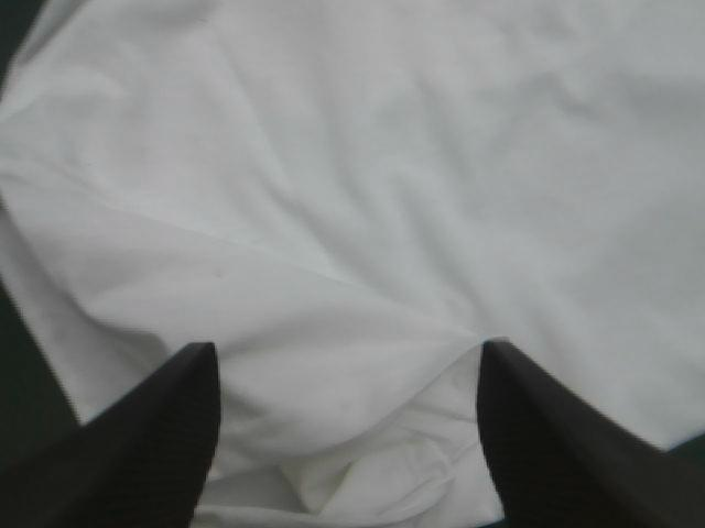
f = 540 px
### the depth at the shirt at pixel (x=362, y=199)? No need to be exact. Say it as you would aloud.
twenty-four centimetres

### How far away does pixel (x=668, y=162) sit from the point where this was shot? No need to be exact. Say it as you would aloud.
twenty-four centimetres

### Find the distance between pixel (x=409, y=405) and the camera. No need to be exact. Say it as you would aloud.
twenty-three centimetres

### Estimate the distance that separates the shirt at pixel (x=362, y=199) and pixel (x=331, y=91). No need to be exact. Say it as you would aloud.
five centimetres

